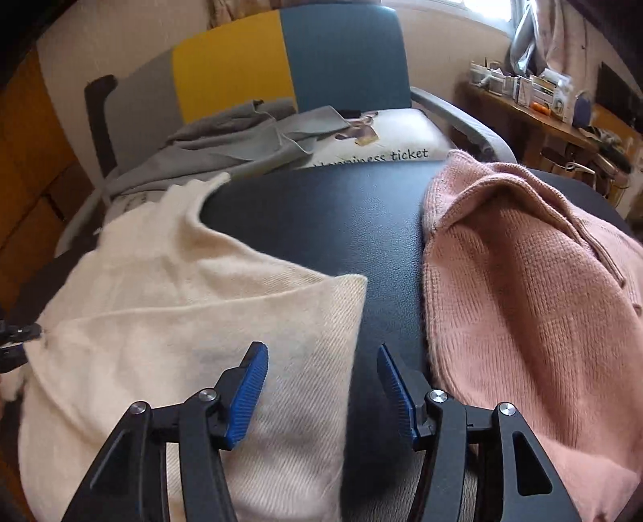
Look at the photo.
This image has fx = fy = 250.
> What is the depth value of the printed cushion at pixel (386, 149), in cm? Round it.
About 51 cm.
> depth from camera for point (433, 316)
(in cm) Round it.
The camera is 16 cm from point (433, 316).
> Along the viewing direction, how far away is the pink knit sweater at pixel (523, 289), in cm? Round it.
The camera is 13 cm from the pink knit sweater at pixel (523, 289).
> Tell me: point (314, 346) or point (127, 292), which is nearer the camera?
Point (314, 346) is nearer.
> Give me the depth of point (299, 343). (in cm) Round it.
Roughly 15 cm from the viewpoint.
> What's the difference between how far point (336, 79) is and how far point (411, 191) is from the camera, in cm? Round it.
Point (336, 79) is 32 cm farther back.
